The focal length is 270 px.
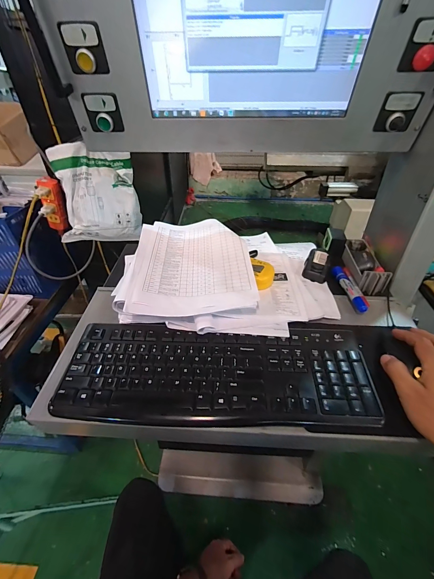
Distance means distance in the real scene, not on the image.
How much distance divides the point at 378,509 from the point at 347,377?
119.8 cm

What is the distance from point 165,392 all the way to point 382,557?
1302mm

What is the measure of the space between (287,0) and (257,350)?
0.493 m

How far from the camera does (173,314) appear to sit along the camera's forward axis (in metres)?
0.436

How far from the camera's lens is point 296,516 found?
1.102 metres

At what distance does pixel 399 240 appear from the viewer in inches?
21.04

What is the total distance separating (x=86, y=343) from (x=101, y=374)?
64mm

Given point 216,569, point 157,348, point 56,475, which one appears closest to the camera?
point 157,348

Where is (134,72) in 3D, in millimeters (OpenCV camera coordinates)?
(-132, -349, 428)

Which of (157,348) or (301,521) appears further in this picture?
(301,521)

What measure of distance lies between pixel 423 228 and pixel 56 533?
162.0cm

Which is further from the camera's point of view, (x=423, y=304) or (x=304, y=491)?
(x=423, y=304)

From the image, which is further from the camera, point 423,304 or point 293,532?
point 423,304

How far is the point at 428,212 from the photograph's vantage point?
46.6 cm

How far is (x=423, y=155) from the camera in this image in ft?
1.558

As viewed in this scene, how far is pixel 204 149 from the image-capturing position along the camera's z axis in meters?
0.532

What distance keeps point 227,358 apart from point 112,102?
471 mm

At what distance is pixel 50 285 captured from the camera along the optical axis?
3.245 ft

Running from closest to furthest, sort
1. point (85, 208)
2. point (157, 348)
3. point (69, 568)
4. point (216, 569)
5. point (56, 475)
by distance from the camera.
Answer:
point (157, 348) → point (216, 569) → point (85, 208) → point (69, 568) → point (56, 475)

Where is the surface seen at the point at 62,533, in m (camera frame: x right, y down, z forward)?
(-0.628, 0.991, 1.081)

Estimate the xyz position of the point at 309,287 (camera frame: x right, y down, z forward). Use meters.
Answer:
(0.185, -0.004, 0.533)

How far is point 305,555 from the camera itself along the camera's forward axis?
103.4 centimetres

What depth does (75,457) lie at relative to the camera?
124.2 cm
